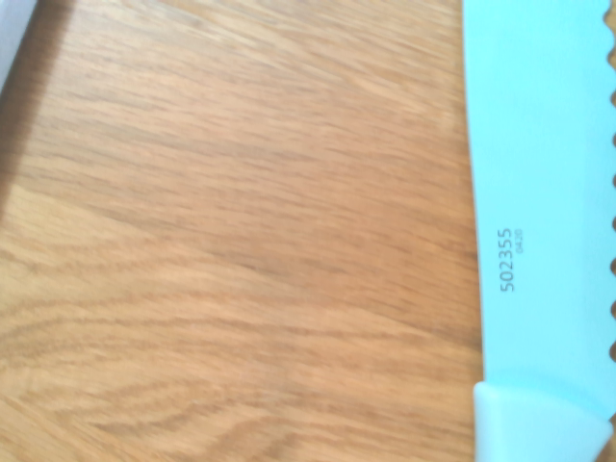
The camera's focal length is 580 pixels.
Input: Estimate the camera's range to the surface at (213, 244).
Options: 41.9 cm | 25.0 cm | 14.9 cm | 8.9 cm
Output: 14.9 cm
Input: What's the z-distance of the surface at (198, 211) from the camera?
Options: 3.3 cm | 5.5 cm | 14.9 cm | 9.0 cm
Output: 14.9 cm
Input: How far away from the viewer does the surface at (584, 31) sit?
Options: 2.2 cm | 7.8 cm | 14.6 cm | 4.1 cm
Output: 14.6 cm
